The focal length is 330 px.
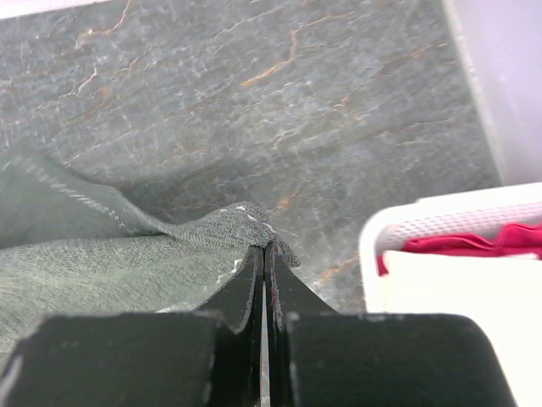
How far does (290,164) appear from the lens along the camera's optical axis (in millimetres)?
421

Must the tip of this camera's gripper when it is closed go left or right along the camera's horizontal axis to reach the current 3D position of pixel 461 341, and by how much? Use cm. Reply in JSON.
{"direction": "right", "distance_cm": 2.1}

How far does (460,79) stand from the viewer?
441 mm

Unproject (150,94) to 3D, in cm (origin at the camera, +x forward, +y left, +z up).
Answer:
(43.8, 15.8, 14.6)

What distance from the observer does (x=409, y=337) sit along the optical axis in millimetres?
33

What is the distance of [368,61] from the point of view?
0.445m

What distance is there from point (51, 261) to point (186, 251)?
0.132 metres

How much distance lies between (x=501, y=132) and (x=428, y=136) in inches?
3.96

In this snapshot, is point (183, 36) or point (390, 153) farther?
point (183, 36)

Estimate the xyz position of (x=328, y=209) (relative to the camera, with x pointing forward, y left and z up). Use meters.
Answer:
(0.411, -0.073, -0.006)

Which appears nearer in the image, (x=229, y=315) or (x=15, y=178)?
(x=229, y=315)

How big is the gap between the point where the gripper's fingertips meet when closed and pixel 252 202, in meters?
0.266

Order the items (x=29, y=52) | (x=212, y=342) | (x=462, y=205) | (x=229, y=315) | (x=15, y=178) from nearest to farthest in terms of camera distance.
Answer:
(x=212, y=342) → (x=229, y=315) → (x=462, y=205) → (x=15, y=178) → (x=29, y=52)

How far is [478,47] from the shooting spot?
446mm

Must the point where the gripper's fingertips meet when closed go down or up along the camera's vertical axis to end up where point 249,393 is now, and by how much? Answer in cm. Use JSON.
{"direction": "down", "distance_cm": 2.0}

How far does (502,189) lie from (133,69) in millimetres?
458

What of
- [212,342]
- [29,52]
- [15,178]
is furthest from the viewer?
[29,52]

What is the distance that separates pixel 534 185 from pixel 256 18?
0.389m

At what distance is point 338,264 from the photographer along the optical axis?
400 mm

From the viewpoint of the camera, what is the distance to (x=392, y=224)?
12.15 inches

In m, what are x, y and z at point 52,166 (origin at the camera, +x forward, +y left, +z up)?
(0.422, 0.278, 0.048)

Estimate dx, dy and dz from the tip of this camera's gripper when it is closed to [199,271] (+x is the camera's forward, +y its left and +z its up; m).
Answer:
(0.184, 0.068, -0.047)

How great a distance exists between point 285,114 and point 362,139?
105 millimetres

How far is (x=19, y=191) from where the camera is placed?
41.2 cm

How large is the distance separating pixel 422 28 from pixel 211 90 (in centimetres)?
30.3

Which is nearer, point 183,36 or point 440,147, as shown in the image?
point 440,147

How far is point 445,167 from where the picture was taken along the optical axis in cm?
41.9
